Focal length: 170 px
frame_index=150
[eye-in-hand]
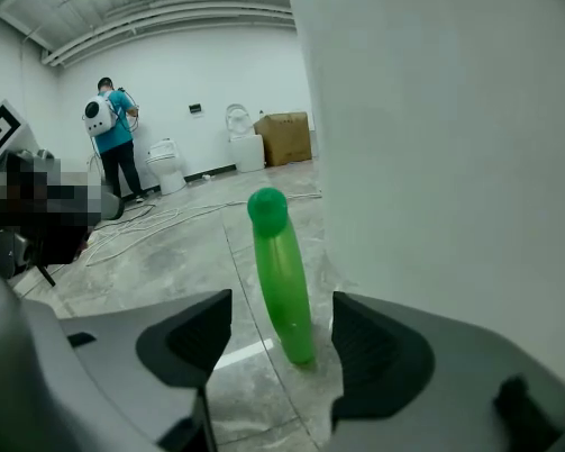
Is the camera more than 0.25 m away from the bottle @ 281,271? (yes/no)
no
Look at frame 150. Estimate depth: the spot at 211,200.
roughly 1.08 m
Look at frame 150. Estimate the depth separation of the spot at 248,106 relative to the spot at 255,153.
roughly 0.33 m
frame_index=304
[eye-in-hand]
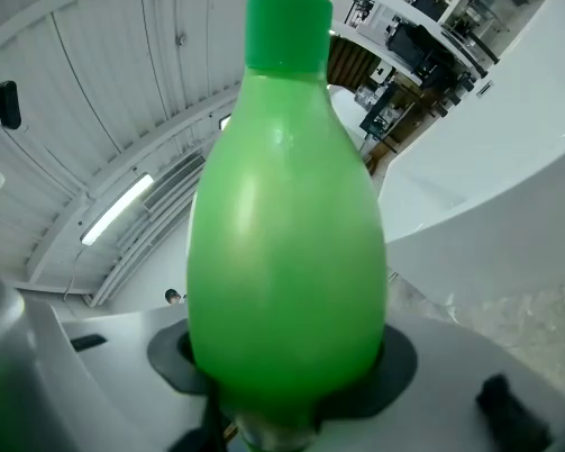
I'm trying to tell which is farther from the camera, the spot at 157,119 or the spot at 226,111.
the spot at 226,111
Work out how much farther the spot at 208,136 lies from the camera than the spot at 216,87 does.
roughly 0.62 m
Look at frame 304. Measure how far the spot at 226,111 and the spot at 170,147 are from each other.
roughly 1.22 m
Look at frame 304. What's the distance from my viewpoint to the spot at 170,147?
roughly 2.11 m
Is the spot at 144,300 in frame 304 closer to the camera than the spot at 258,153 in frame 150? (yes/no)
no
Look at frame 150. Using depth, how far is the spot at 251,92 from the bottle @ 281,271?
roughly 3.09 m
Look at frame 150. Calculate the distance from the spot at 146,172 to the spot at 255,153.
roughly 1.77 m
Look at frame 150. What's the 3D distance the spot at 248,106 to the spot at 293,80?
roughly 1.03 m
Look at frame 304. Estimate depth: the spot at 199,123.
roughly 2.25 m
